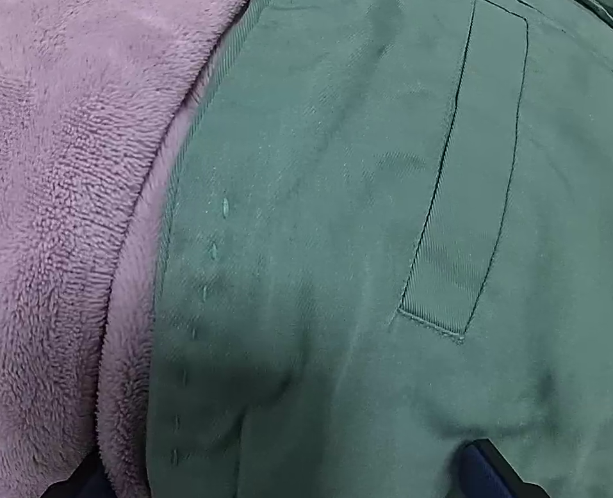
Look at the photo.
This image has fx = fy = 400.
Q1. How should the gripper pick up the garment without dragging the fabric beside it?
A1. Pinch only a small fold of the garment's own cloth, lift it slowly, and check that none of the neighbouring fabric is caught in the jaws.

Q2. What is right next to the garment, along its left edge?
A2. A fluffy, pinkish-purple fleece fabric is right next to the garment on its left.

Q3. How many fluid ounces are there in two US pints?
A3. Two US pints equal 32 US fluid ounces.

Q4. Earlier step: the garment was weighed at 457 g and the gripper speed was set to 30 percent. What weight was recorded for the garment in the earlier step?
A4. The garment was recorded at 457 g.

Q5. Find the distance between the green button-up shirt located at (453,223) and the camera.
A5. 10.3 centimeters.

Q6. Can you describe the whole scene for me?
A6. A green woven garment with a long stitched strip on it fills most of the view. Soft, fluffy lilac fabric lies along the left side. Dark gripper tips show at the bottom edge.

